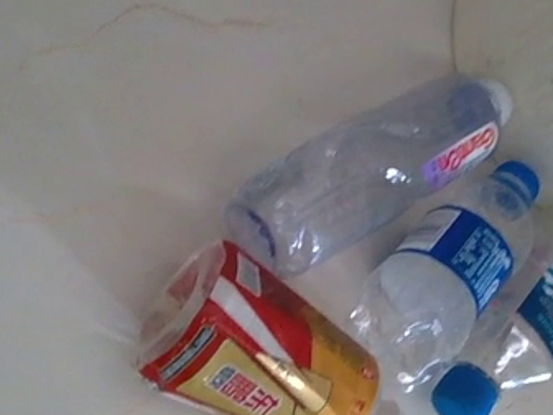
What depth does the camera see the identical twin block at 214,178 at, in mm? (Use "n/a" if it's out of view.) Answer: n/a
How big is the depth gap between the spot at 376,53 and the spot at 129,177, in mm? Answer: 79 millimeters
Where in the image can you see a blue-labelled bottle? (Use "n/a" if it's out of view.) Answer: 453,267
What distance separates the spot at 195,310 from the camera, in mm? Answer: 242 millimeters
